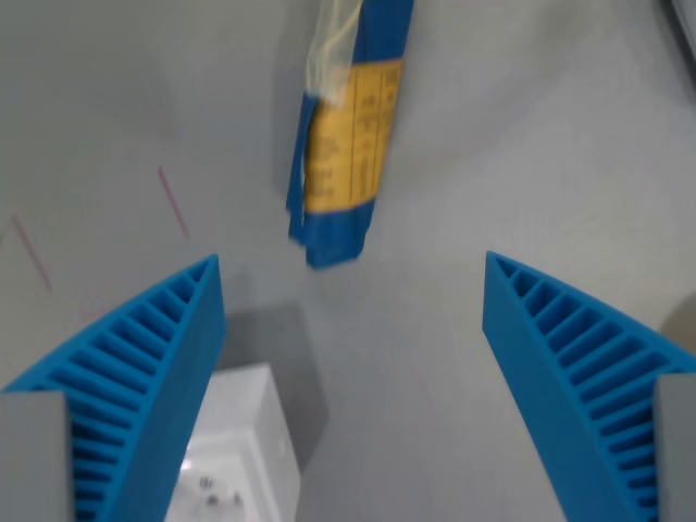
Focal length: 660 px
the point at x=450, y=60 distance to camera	0.25 metres.
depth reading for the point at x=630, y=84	0.25 metres.
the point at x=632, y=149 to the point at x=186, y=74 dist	0.18 metres.
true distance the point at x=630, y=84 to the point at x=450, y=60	0.07 metres.
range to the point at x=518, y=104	0.26 metres.
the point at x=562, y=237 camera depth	0.28 metres.
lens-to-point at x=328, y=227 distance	0.24 metres.
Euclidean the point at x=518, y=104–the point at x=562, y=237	0.06 metres.
